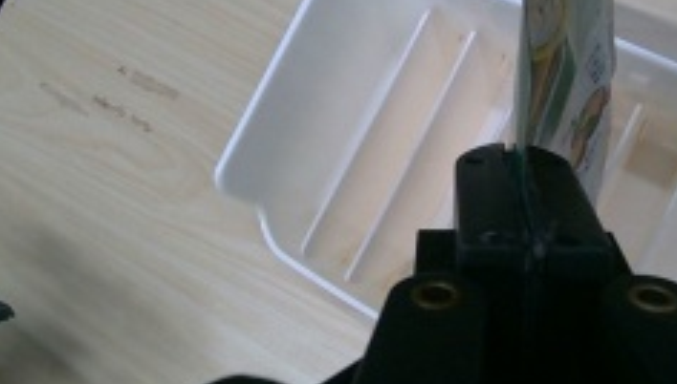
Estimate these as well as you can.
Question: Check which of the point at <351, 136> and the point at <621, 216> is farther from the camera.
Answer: the point at <351, 136>

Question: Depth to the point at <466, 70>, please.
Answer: ~282 mm

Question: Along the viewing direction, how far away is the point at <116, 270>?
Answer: ~404 mm

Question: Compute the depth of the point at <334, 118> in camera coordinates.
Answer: ~312 mm

